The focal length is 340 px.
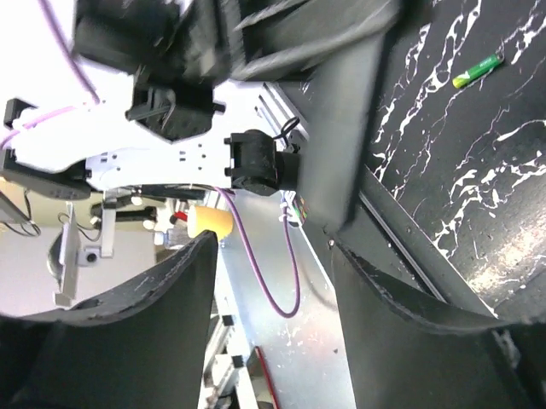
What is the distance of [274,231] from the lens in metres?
0.673

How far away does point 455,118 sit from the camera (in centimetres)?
34.1

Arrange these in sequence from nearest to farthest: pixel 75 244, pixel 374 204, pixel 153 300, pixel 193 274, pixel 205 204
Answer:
pixel 153 300
pixel 193 274
pixel 374 204
pixel 75 244
pixel 205 204

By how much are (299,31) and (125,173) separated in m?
0.371

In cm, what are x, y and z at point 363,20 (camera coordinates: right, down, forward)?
(3.1, -6.8, 11.9)

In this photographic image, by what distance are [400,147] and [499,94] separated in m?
0.118

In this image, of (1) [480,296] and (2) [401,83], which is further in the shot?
(2) [401,83]

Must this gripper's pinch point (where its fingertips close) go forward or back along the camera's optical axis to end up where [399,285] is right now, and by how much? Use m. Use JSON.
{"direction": "back", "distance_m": 0.055}

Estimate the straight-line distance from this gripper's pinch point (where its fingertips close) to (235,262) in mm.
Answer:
711

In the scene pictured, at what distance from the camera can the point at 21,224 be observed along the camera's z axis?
0.834 m

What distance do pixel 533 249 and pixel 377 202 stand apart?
0.611ft

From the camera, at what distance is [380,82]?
134 mm

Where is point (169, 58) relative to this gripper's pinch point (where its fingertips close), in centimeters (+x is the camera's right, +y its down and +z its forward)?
(-7.4, -12.5, 8.4)

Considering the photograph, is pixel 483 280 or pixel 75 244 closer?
pixel 483 280

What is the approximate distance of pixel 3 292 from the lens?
173.3cm

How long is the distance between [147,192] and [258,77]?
3.045ft

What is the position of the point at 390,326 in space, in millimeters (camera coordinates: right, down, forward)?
(25, 26, 74)

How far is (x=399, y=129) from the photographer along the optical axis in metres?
0.404

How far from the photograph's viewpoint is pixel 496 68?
307 millimetres

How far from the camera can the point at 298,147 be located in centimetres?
59.7

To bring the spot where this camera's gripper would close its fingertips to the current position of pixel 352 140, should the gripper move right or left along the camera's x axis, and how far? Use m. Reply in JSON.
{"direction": "right", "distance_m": 0.035}

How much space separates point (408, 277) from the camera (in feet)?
1.240

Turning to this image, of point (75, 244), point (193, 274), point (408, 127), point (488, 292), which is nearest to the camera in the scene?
point (193, 274)

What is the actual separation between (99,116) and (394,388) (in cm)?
34.9

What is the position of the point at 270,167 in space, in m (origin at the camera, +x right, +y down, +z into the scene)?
(-0.008, -0.059, 0.488)

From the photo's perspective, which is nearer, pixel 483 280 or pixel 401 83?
pixel 483 280

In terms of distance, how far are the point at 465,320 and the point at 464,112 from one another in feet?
1.090
